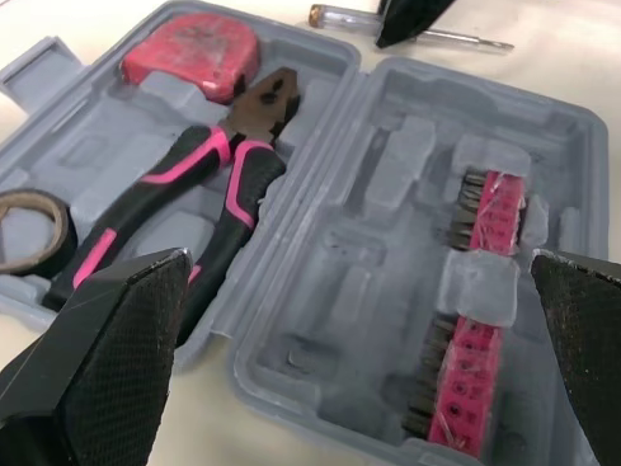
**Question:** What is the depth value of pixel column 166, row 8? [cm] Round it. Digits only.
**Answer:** 28

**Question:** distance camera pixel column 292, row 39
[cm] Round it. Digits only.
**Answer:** 27

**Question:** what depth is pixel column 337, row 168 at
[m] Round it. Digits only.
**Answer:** 0.22

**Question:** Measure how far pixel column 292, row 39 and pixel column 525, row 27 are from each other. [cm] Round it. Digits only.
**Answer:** 17

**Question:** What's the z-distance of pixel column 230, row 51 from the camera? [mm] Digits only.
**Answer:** 257

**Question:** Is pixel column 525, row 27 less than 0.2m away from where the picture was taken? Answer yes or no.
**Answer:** no

